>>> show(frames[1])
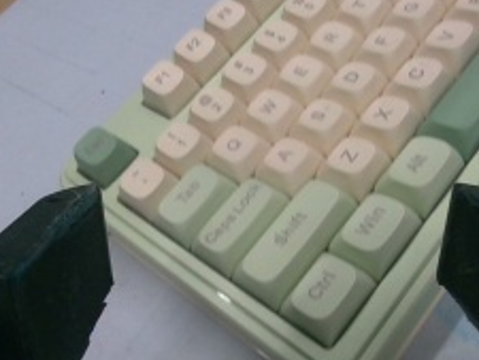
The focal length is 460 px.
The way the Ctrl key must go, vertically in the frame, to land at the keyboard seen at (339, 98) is up.
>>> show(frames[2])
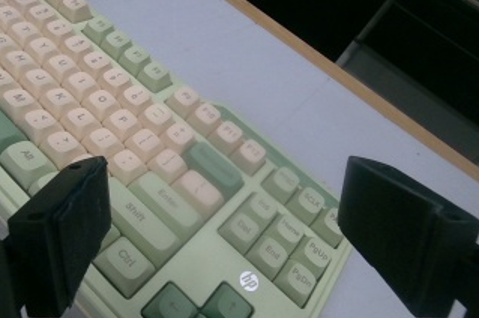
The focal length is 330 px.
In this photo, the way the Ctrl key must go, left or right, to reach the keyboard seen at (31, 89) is left.
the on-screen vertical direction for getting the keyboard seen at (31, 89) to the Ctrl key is down
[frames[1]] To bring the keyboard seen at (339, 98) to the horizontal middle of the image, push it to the left.
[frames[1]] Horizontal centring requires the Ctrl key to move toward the left.
